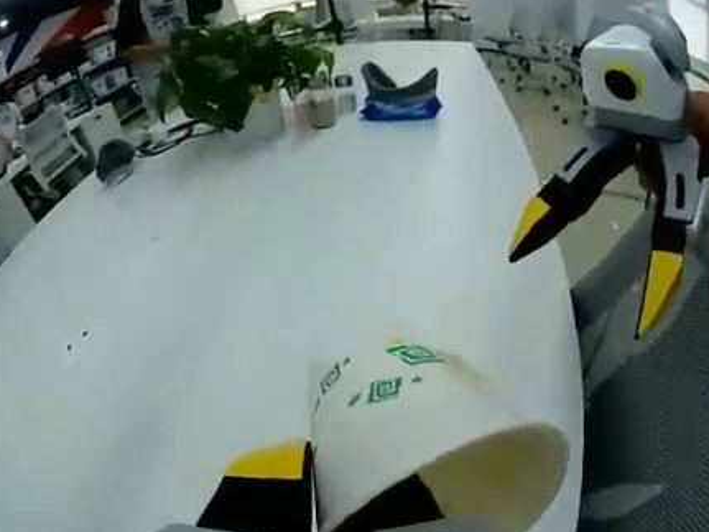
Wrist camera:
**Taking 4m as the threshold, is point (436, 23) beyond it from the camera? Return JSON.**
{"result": false}

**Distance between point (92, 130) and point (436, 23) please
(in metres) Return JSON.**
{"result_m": 3.21}

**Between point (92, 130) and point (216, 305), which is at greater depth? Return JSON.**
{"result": "point (92, 130)"}

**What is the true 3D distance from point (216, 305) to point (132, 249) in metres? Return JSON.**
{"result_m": 0.24}

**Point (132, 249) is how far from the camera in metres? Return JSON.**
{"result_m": 0.50}

